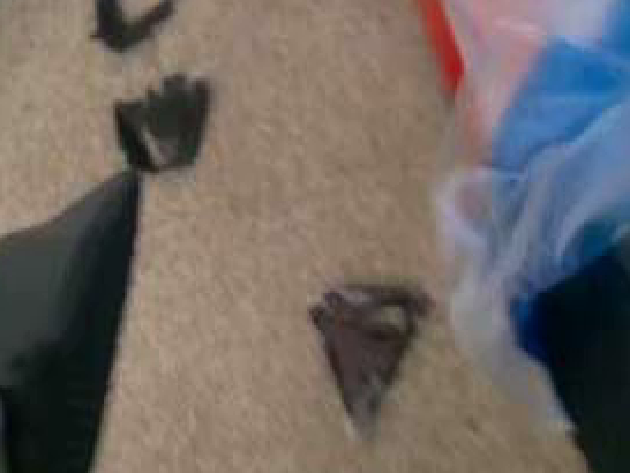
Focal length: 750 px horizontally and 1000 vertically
nearest to cam (the surface at [185, 252]|the surface at [478, 418]) - the surface at [478, 418]
viewer distance to the surface at [181, 388] - 40.3 centimeters
the surface at [229, 190] depth value - 43.2 centimeters
the surface at [423, 257] depth - 39.1 centimeters
estimated depth of the surface at [296, 155] - 42.8 centimeters
the surface at [169, 379] range from camera - 40.6 centimeters
